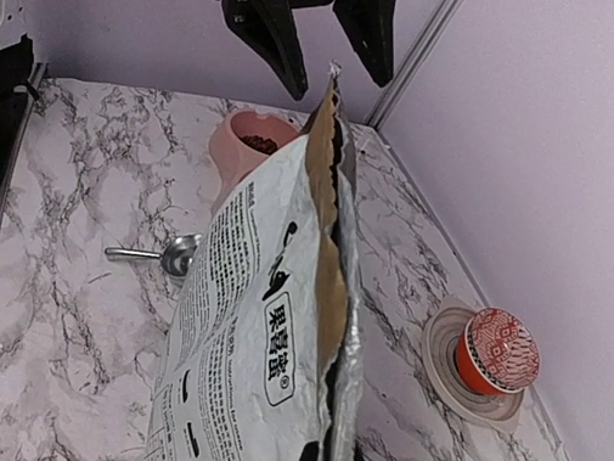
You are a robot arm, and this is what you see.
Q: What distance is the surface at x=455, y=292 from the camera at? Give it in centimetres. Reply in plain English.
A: From the lens, the surface at x=455, y=292 is about 65.2 centimeters away.
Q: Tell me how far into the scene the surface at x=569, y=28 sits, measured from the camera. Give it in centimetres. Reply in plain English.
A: Looking through the camera, the surface at x=569, y=28 is about 56.2 centimeters away.
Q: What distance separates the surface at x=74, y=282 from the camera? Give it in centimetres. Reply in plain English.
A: The distance between the camera and the surface at x=74, y=282 comes out to 39.5 centimeters.
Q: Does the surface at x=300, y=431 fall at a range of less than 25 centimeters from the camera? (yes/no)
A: yes
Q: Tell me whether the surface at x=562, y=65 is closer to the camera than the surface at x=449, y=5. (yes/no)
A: yes
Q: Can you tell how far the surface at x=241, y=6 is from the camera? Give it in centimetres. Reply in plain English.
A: Measured from the camera, the surface at x=241, y=6 is 20.5 centimeters away.
